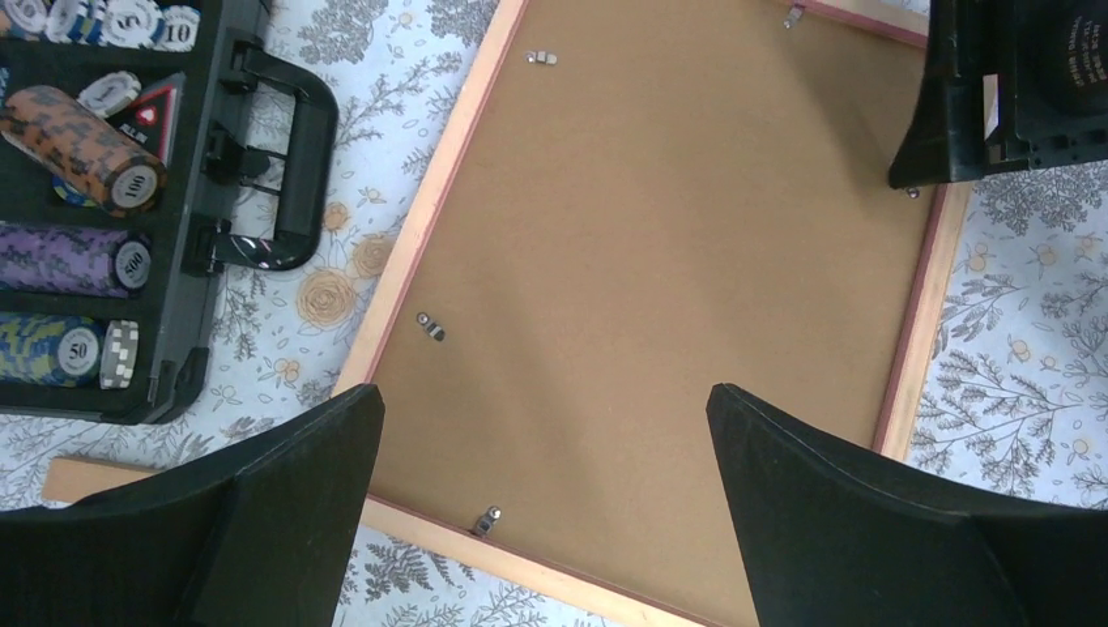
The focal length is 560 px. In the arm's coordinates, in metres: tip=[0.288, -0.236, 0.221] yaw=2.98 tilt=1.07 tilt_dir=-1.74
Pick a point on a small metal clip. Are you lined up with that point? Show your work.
Small metal clip: at (490, 516)
Where the gripper would land if it went straight down: (547, 413)
Error right in the picture ≈ -0.033 m
Error up in the picture ≈ -0.063 m
Picture right, in the arm's axes = (cos(yaw), sin(yaw)) = (cos(2.98), sin(2.98)) = (-0.987, 0.161)
Picture up, in the arm's axes = (-sin(yaw), cos(yaw)) = (-0.161, -0.987)
Move = error right · picture right + error up · picture up = -0.033 · (-0.987, 0.161) + (-0.063) · (-0.161, -0.987) = (0.043, 0.057) m
Goal = tip + move = (0.288, -0.236) + (0.043, 0.057) = (0.331, -0.179) m
Length of the move = √(0.043² + 0.057²) = 0.071 m
Lined up (within 0.02 m)? 0.071 ≥ 0.02, so no
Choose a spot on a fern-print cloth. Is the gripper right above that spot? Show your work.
Fern-print cloth: at (390, 48)
Where the gripper would land if it went straight down: (547, 413)
Error right in the picture ≈ -0.114 m
Error up in the picture ≈ 0.256 m
Picture right, in the arm's axes = (cos(yaw), sin(yaw)) = (cos(2.98), sin(2.98)) = (-0.987, 0.161)
Picture up, in the arm's axes = (-sin(yaw), cos(yaw)) = (-0.161, -0.987)
Move = error right · picture right + error up · picture up = -0.114 · (-0.987, 0.161) + 0.256 · (-0.161, -0.987) = (0.071, -0.271) m
Goal = tip + move = (0.288, -0.236) + (0.071, -0.271) = (0.359, -0.507) m
Length of the move = √(0.071² + (-0.271)²) = 0.280 m
Lined up (within 0.02 m)? 0.280 ≥ 0.02, so no
